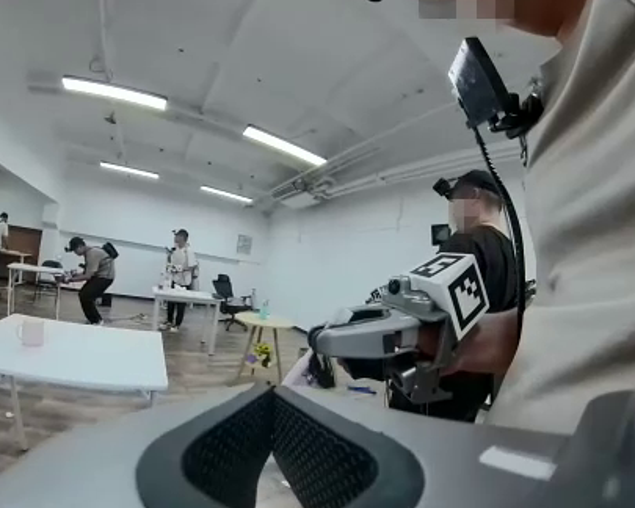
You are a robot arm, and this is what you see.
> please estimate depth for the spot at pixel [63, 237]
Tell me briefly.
The spot at pixel [63, 237] sits 3553 millimeters from the camera.
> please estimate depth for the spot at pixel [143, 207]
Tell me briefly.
The spot at pixel [143, 207] sits 4766 millimeters from the camera.
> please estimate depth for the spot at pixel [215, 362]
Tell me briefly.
The spot at pixel [215, 362] sits 2490 millimeters from the camera.
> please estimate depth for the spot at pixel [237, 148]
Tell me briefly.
The spot at pixel [237, 148] sits 4167 millimeters from the camera.
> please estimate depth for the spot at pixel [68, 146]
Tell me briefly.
The spot at pixel [68, 146] sits 2979 millimeters from the camera.
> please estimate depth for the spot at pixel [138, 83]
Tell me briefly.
The spot at pixel [138, 83] sits 2404 millimeters from the camera.
